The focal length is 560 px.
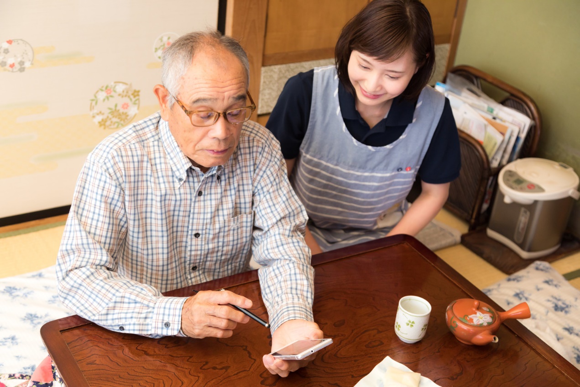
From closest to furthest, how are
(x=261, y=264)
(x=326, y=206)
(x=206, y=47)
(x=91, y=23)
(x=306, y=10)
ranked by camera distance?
(x=206, y=47), (x=261, y=264), (x=326, y=206), (x=91, y=23), (x=306, y=10)

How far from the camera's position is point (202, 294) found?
1293mm

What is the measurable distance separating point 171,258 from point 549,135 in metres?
2.45

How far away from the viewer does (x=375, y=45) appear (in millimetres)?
1657

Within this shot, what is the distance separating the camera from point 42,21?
2.52 metres

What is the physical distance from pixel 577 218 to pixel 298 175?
1.88 m

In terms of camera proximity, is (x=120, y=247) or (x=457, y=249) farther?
(x=457, y=249)

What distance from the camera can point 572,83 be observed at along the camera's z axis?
304 cm

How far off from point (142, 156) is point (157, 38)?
156 cm

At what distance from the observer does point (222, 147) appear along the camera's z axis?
4.72 ft

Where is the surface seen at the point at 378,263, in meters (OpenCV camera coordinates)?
(0.26, 0.20, 1.64)

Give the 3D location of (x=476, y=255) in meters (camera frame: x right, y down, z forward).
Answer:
(1.00, 0.33, 3.02)

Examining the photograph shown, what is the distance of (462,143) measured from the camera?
312 centimetres

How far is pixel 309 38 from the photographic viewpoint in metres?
3.23

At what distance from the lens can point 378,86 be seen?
5.69 ft

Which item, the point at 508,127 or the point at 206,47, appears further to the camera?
the point at 508,127

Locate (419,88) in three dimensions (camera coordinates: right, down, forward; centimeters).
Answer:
(43, -35, 188)

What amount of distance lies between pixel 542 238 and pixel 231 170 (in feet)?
6.82

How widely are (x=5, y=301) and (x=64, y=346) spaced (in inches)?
34.9

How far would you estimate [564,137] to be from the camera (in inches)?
123

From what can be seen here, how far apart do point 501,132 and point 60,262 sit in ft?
8.20

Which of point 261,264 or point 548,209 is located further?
point 548,209

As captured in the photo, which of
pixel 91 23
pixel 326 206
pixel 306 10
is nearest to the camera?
pixel 326 206
